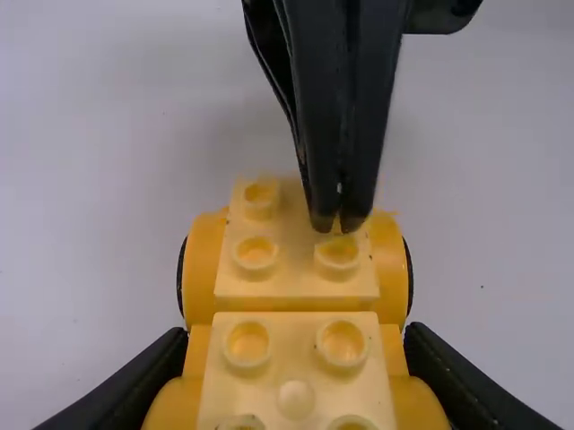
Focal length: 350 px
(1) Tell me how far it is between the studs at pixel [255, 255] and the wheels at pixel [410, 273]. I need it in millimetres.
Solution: 40 millimetres
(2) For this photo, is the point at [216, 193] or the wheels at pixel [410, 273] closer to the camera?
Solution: the wheels at pixel [410, 273]
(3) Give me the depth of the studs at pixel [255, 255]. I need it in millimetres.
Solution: 76 millimetres
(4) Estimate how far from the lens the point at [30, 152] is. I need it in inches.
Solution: 6 inches
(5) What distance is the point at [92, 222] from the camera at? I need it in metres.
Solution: 0.13 metres
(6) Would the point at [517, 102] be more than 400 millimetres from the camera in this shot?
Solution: no
